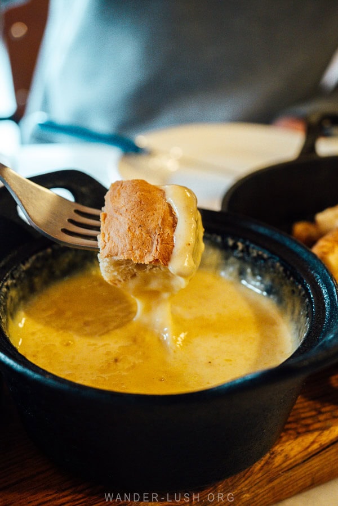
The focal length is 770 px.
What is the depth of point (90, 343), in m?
0.29
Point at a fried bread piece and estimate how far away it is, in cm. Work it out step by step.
Pixel: (149, 235)
Edges: (140, 179), (158, 289)
Span in pixels = √((158 − 140)² + (289 − 179)²) = 111 px
Real span ≈ 3.9 cm
Distance from the camera = focal length × real span / span in pixels = 770 × 3.9 / 111 = 27.1 cm
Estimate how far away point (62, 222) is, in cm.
28.9
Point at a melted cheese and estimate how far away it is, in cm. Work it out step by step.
Pixel: (132, 346)
Edges: (8, 330), (294, 339)
Span in pixels = √((294 − 8)² + (339 − 330)²) = 286 px
Real span ≈ 11.1 cm
Distance from the camera = focal length × real span / span in pixels = 770 × 11.1 / 286 = 29.9 cm
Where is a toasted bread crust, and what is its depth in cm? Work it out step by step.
Pixel: (137, 224)
Edges: (126, 180), (147, 262)
Span in pixels = √((147 − 126)² + (262 − 180)²) = 85 px
Real span ≈ 2.9 cm
Distance from the camera = focal length × real span / span in pixels = 770 × 2.9 / 85 = 26.3 cm
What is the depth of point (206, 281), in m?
0.34
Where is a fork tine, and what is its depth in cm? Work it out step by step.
Pixel: (78, 242)
Edges: (58, 238), (98, 246)
Span in pixels = √((98 − 58)² + (246 − 238)²) = 41 px
Real span ≈ 1.5 cm
Distance from the camera = focal length × real span / span in pixels = 770 × 1.5 / 41 = 28.2 cm
